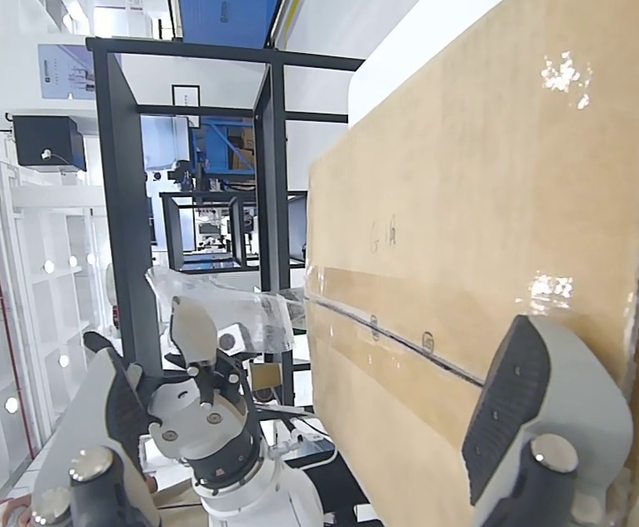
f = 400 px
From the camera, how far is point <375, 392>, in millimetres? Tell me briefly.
Looking through the camera, point <375, 392> is about 234 millimetres away.
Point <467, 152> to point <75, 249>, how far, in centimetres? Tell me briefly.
The segment joining point <467, 152> and point <75, 249> has a length of 618.2 centimetres.
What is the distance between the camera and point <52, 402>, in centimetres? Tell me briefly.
Seen from the camera, point <52, 402> lies at a depth of 474.9 centimetres.
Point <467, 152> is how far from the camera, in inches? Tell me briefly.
The camera is separated from point <467, 152> by 5.5 inches.
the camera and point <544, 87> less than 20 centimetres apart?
yep
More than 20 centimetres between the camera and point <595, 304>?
nope
